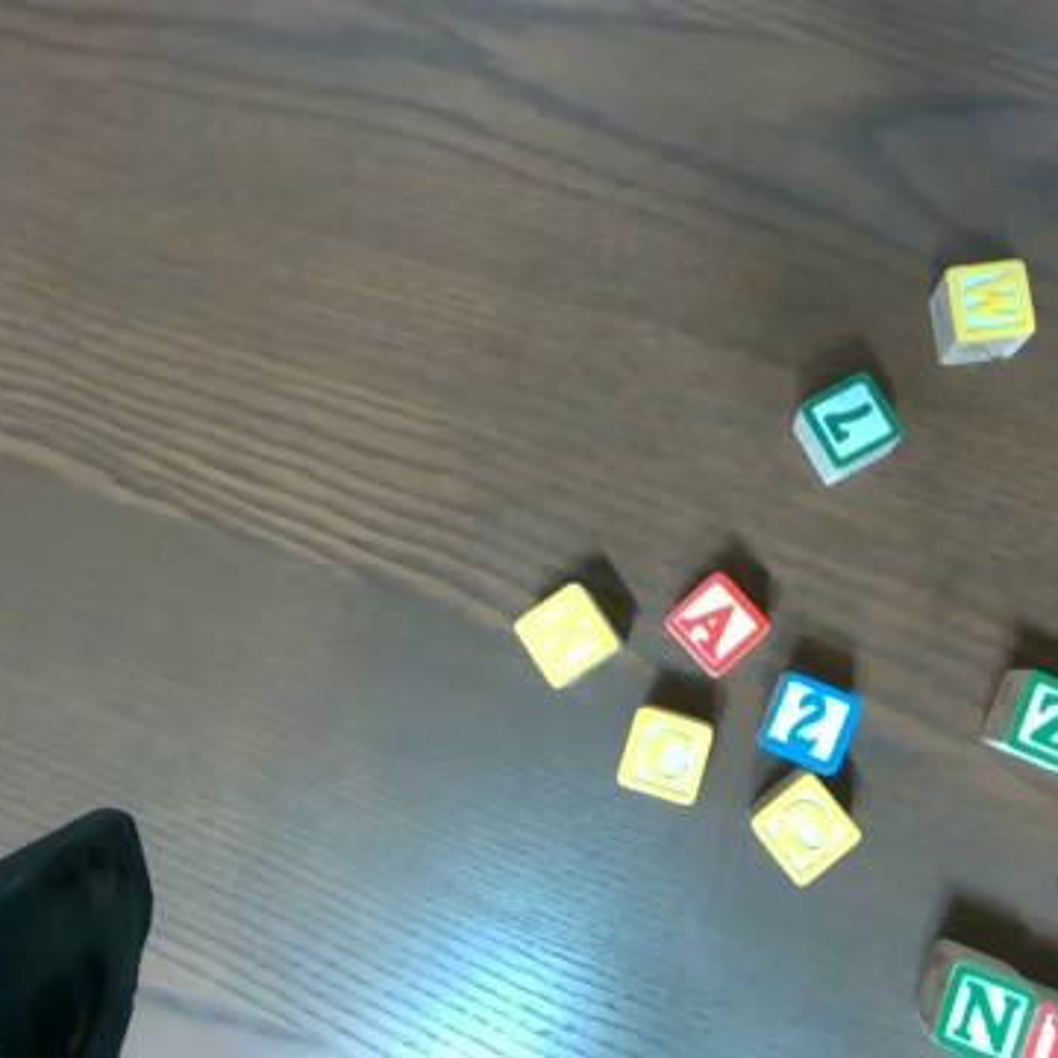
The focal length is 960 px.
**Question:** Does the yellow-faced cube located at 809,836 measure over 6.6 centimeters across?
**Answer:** no

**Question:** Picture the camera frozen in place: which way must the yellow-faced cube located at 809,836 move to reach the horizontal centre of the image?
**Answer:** left

